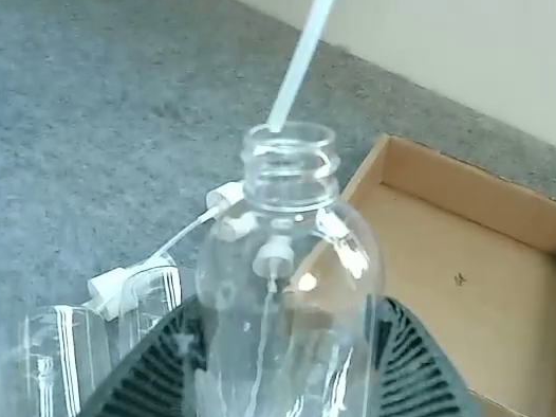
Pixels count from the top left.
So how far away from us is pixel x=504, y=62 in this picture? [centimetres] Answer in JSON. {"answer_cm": 40.3}
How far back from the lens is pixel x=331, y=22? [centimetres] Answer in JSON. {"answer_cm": 47.9}
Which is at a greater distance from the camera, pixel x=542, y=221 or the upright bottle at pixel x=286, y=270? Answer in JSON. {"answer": "pixel x=542, y=221"}
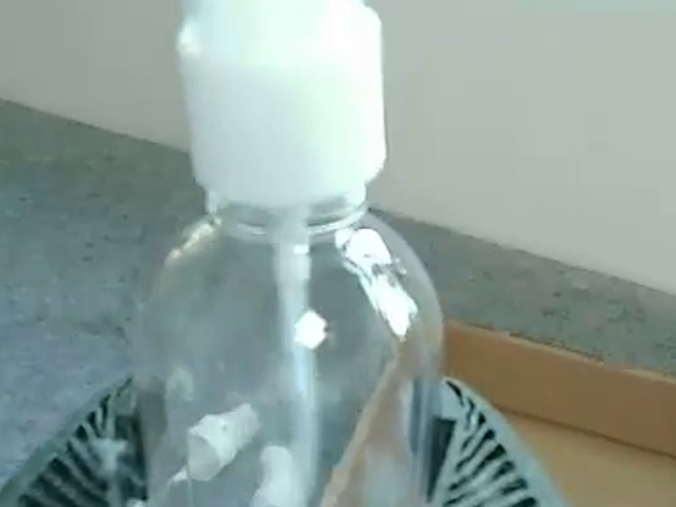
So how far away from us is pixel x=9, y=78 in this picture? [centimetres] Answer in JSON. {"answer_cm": 67.8}
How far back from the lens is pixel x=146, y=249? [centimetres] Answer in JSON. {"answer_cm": 48.2}
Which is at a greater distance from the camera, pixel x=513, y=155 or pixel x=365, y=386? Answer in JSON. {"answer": "pixel x=513, y=155"}
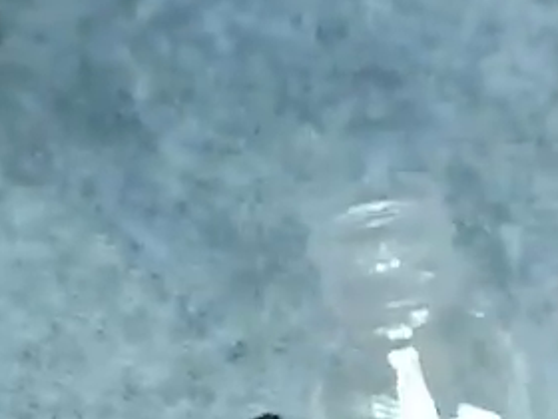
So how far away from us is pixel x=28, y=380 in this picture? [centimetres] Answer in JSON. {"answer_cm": 15.6}
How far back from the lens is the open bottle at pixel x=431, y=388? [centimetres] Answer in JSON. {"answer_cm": 13.0}
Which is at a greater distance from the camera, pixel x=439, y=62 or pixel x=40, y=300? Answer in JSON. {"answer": "pixel x=40, y=300"}
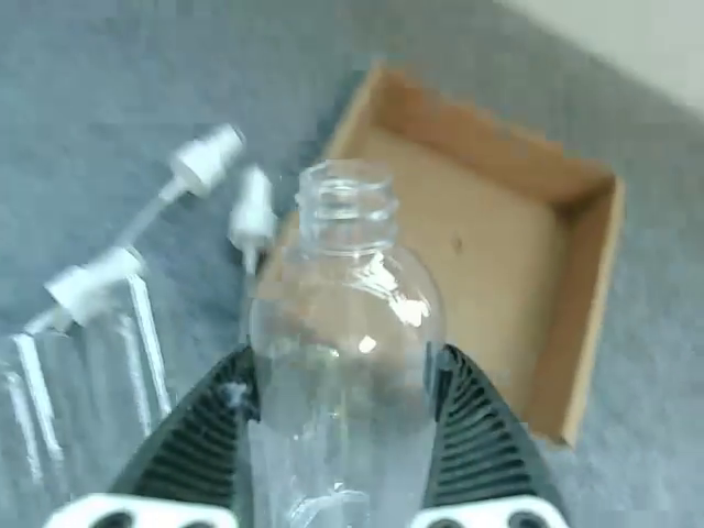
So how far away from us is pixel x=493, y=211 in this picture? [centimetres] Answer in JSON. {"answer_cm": 30.1}
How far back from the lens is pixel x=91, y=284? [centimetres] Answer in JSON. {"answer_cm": 23.9}
